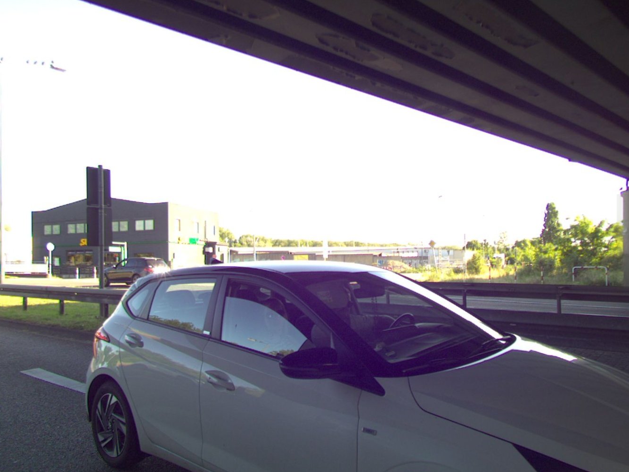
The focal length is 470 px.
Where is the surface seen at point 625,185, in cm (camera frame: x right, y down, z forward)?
(1455, -230, 2197)

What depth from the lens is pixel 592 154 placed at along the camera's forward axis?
18.0 m

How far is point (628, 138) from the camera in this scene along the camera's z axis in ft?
47.4

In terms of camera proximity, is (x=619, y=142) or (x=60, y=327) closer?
(x=60, y=327)

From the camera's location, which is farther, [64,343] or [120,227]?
[120,227]

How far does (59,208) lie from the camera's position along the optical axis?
5209cm

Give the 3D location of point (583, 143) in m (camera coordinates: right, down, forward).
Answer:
(8.46, -2.81, 14.81)

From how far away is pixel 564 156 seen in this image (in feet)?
54.3

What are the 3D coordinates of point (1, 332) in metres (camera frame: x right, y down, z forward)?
(-6.84, 2.05, 10.26)

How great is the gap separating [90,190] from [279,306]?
28.1 ft

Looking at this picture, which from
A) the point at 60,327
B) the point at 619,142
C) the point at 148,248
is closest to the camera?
the point at 60,327

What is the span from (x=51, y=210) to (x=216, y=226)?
59.4 ft

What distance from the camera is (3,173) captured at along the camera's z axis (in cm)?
1946

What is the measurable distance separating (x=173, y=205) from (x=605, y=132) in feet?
138

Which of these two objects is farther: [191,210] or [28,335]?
[191,210]

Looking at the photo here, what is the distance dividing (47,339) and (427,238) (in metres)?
25.0

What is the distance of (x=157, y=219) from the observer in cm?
4807

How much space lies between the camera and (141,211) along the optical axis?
48951mm

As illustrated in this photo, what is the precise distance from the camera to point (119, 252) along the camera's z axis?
1759 inches

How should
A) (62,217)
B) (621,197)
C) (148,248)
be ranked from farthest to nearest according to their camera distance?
1. (62,217)
2. (148,248)
3. (621,197)

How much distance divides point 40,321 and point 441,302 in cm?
1028

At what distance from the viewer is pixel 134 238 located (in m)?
49.0

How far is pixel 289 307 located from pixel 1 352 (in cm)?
628
